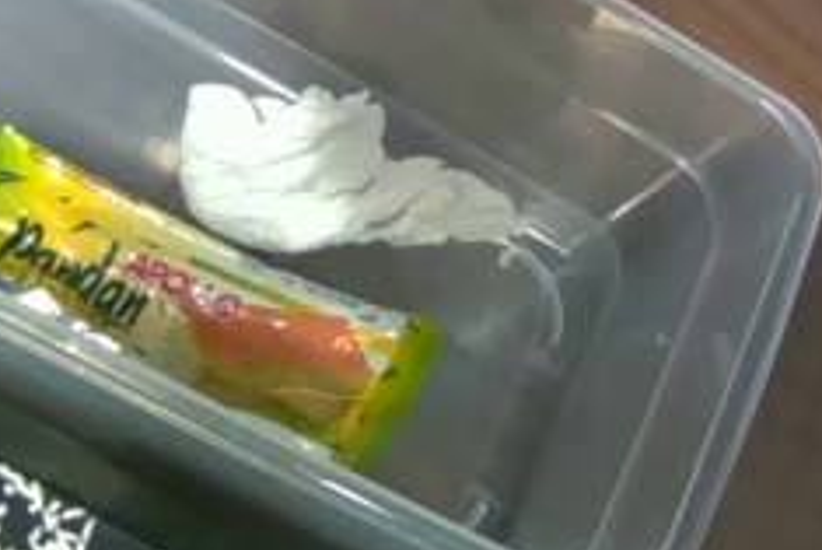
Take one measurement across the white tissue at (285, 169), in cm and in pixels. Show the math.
Physical span ≈ 8.3 cm
Opposite edges: (179, 165), (473, 176)
Span in the image = sqrt((473 - 179)^2 + (176 - 165)^2) = 294 px
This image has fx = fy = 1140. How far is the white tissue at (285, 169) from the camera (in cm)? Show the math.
Depth = focal length * physical span / span in the image = 1140 * 8.3 / 294 = 32.2 cm
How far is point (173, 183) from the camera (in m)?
0.329
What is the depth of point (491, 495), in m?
0.329
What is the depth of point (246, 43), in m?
0.338
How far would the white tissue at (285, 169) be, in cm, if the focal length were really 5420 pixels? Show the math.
Depth = focal length * physical span / span in the image = 5420 * 8.3 / 294 = 153.0 cm
